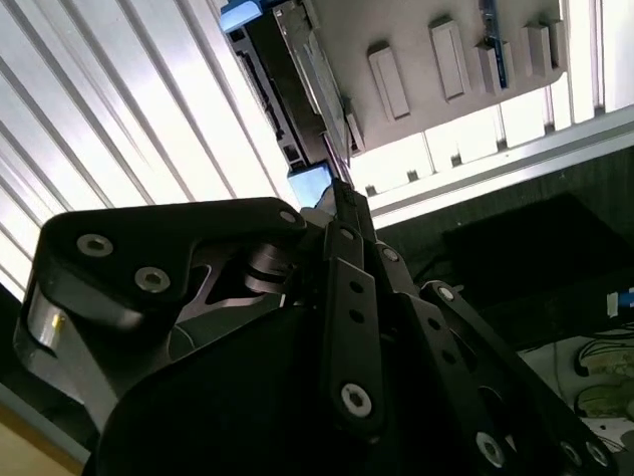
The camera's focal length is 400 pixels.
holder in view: Yes.
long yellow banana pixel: Not in frame.
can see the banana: No.
